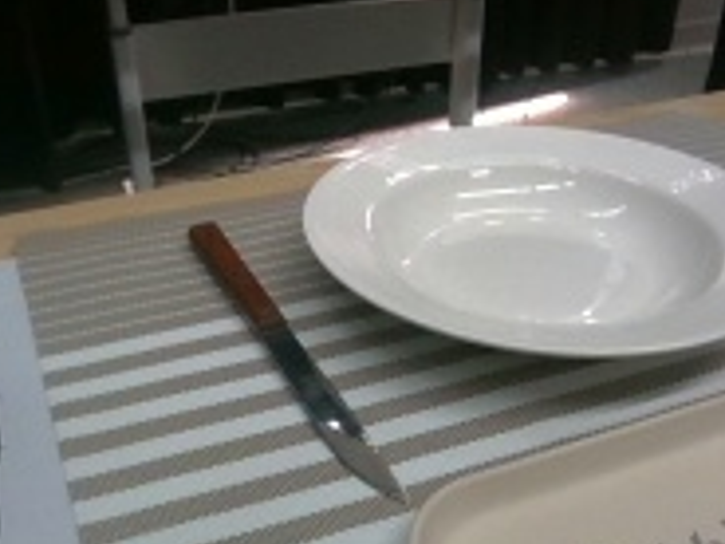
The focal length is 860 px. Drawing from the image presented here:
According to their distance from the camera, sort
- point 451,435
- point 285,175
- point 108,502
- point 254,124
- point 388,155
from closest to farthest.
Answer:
point 108,502 < point 451,435 < point 388,155 < point 285,175 < point 254,124

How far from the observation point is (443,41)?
190.0 centimetres

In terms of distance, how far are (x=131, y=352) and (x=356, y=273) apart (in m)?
0.099

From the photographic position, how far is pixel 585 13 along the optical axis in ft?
8.731

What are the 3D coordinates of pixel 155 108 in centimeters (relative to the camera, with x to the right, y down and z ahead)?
(-52.4, -40.9, 218.4)

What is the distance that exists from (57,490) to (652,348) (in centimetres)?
20.8

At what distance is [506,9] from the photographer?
2.549 m

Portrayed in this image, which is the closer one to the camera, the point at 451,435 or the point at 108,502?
the point at 108,502

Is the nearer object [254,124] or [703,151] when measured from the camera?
[703,151]

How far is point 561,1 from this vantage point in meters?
2.608

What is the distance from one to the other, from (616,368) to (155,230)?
0.244m

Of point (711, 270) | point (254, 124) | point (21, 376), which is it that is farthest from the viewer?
point (254, 124)

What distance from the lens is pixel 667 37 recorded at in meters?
2.817

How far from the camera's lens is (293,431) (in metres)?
0.309

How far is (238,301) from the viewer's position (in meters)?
0.378

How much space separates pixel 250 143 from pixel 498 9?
0.874m

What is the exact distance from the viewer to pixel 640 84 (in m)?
2.615

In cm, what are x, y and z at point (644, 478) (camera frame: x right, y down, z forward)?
(9.5, 7.0, 28.6)

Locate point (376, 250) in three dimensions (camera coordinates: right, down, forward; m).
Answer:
(0.006, -0.009, 0.380)

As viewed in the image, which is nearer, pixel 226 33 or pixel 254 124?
pixel 226 33

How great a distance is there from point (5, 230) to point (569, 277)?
1.023 ft

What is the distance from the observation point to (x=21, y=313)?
37.8cm

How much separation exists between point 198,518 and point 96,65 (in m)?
2.068
